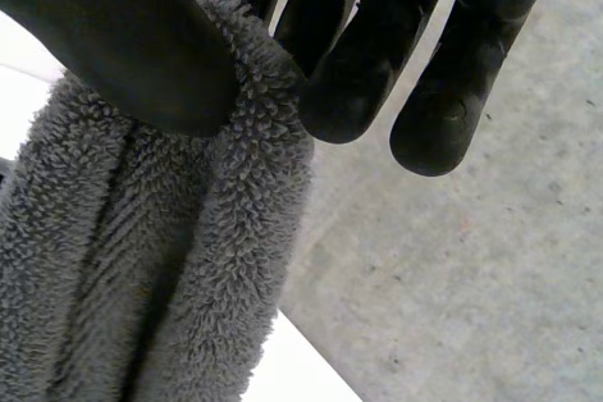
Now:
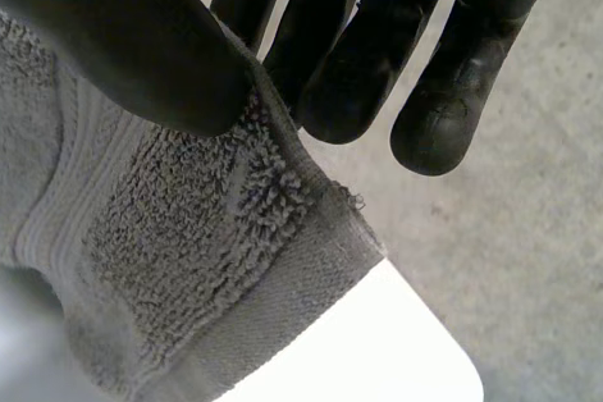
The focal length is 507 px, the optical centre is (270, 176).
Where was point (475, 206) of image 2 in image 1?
out of view
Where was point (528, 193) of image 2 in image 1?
out of view
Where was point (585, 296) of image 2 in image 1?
out of view
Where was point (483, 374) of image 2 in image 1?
out of view
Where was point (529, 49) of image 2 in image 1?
[596, 284]
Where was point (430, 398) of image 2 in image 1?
out of view
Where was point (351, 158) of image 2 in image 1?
out of view
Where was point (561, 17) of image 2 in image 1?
out of view
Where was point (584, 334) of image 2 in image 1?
out of view
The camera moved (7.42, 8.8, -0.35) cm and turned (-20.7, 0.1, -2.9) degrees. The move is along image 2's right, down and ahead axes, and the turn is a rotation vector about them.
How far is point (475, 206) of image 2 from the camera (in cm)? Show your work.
Same point in image 1: out of view, so can't triangulate
Estimated depth ≈ 71.5 cm
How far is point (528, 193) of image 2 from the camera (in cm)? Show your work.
Same point in image 1: out of view, so can't triangulate
Estimated depth ≈ 68.2 cm
